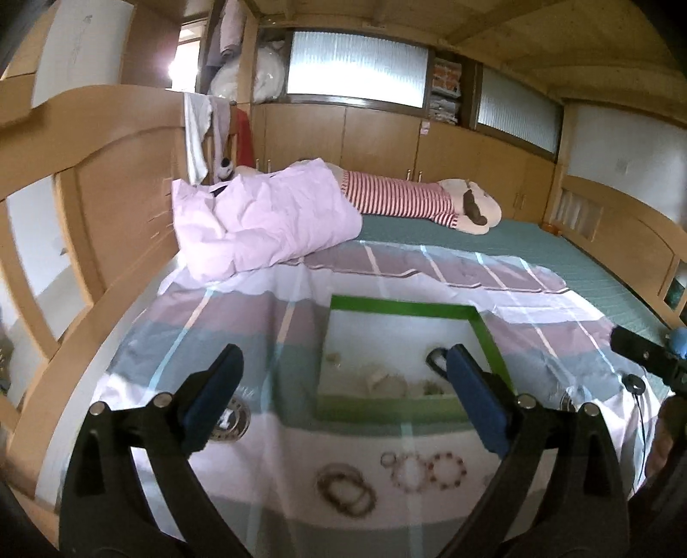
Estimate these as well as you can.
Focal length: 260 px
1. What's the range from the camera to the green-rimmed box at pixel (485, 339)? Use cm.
approx. 39.9 cm
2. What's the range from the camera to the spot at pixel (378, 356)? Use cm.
approx. 42.9 cm
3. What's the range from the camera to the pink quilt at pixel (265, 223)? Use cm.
approx. 63.9 cm
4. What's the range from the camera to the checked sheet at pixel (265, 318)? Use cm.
approx. 47.5 cm
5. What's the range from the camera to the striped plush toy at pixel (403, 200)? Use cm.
approx. 109.1 cm
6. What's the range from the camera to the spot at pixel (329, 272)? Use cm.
approx. 66.1 cm
